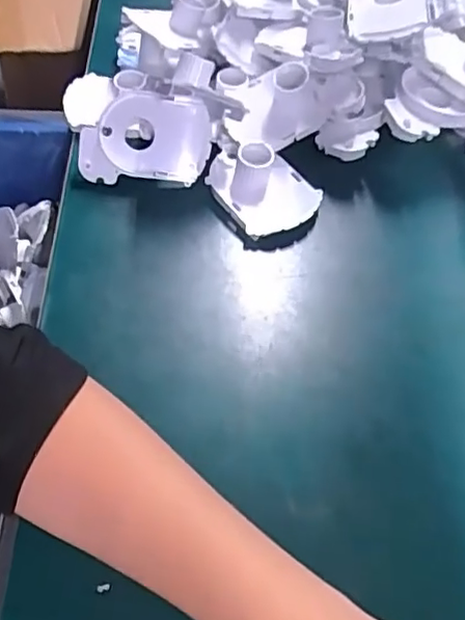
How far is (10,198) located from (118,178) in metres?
0.378

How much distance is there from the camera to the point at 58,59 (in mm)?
1078

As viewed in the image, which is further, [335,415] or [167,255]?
[167,255]

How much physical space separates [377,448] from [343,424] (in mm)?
24

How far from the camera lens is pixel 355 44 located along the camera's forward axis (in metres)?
0.491

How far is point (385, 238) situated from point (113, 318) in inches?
8.38

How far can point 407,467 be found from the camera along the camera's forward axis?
0.373m

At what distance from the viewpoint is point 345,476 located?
0.374 m

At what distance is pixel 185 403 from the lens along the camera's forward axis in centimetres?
39.4

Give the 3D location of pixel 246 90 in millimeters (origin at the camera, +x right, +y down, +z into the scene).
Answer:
(10, -177, 508)

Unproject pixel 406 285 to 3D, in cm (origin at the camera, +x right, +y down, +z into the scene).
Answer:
(12.1, -1.8, 45.9)

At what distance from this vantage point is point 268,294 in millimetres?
444

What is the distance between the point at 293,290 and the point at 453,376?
4.57 inches

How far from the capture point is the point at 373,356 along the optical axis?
0.421 meters

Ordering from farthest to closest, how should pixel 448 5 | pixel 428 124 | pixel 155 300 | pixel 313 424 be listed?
pixel 448 5 > pixel 428 124 > pixel 155 300 > pixel 313 424

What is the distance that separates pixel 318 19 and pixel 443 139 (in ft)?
0.466

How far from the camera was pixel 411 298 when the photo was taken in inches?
17.74

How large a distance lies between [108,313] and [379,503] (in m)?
0.206

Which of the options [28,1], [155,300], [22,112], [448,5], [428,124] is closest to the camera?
[155,300]

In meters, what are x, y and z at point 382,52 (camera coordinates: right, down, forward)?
(0.113, -0.198, 0.496)

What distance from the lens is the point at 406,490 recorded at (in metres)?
0.367

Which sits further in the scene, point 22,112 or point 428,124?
point 22,112

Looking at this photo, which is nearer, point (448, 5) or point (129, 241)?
point (129, 241)
